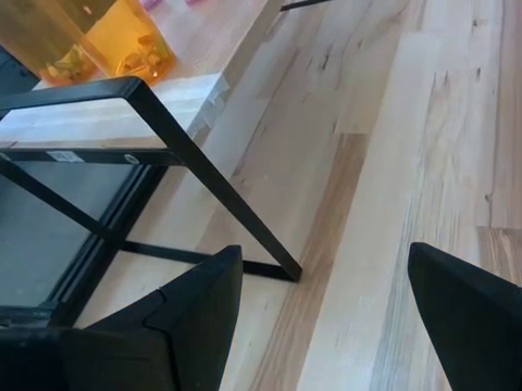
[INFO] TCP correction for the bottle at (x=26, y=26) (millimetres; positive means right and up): [-169, 81]
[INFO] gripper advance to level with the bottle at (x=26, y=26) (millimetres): 132
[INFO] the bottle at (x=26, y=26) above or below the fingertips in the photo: above
